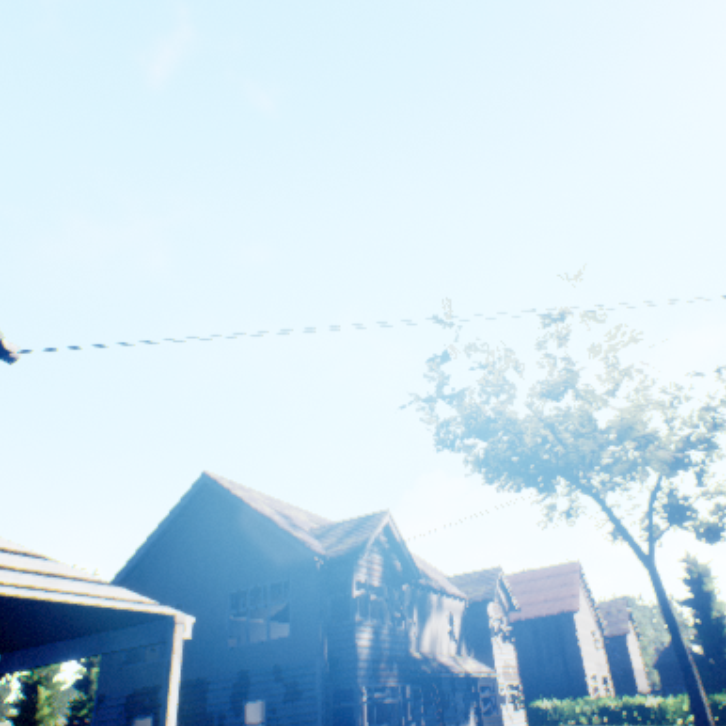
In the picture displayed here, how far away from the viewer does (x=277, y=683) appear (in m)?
21.0

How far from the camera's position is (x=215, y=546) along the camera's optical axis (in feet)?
81.9

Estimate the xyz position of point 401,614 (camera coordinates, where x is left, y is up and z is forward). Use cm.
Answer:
(-177, -1041, 2441)

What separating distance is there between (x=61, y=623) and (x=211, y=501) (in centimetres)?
1483

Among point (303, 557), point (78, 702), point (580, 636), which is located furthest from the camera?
point (78, 702)

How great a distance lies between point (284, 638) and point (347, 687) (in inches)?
112

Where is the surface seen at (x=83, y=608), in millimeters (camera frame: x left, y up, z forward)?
(4463, -4076, 10446)

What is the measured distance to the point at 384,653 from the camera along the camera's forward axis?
22.1m

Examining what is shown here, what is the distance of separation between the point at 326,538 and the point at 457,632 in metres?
12.4

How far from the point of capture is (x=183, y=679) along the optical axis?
22971mm

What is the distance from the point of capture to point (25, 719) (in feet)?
178

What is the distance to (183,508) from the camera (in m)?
26.2

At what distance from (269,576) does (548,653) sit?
28788mm

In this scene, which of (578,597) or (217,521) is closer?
(217,521)

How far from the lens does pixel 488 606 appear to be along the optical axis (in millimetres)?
33483

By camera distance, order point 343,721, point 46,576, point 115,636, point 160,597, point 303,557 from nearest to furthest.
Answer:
point 46,576
point 115,636
point 343,721
point 303,557
point 160,597

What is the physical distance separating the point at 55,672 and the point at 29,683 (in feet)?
6.53

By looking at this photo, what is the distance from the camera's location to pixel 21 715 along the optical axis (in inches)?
2131

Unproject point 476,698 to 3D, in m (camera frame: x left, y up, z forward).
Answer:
(-6.27, -18.04, 31.06)

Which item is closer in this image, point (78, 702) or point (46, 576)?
point (46, 576)

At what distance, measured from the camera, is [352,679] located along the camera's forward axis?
2018 centimetres

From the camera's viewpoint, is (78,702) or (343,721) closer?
(343,721)

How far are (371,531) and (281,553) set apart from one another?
3503 millimetres
